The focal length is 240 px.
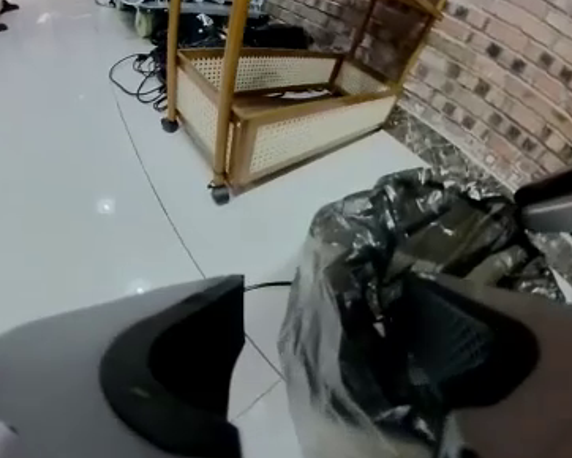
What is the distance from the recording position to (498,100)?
471 mm

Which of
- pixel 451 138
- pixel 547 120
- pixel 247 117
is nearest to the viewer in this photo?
pixel 247 117

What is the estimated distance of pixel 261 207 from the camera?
0.479m

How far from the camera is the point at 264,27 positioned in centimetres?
69.5

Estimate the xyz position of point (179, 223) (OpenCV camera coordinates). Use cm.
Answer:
(-18.6, -0.4, 41.7)

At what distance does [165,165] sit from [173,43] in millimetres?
245

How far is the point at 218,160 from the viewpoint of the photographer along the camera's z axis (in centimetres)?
38.3

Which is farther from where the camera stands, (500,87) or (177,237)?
(500,87)

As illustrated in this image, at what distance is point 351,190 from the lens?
1.861 ft

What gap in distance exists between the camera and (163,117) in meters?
0.553

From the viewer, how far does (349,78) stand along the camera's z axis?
74.1cm

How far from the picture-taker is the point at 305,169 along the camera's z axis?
569mm

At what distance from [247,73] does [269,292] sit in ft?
1.778

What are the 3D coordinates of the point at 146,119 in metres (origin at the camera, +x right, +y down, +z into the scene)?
(-0.366, -0.256, 0.533)

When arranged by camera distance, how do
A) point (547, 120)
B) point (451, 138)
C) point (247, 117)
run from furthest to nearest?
point (451, 138)
point (547, 120)
point (247, 117)

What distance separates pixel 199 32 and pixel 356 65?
59.2cm

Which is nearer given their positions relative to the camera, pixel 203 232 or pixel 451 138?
pixel 203 232

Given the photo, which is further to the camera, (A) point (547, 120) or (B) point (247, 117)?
(A) point (547, 120)

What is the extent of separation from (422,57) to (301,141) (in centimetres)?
56.6

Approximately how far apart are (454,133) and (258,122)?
2.259ft

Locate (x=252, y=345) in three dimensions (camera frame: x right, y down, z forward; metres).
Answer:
(-0.050, 0.165, 0.345)

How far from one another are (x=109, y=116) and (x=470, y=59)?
41.04 inches

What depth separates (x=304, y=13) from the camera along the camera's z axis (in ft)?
2.534
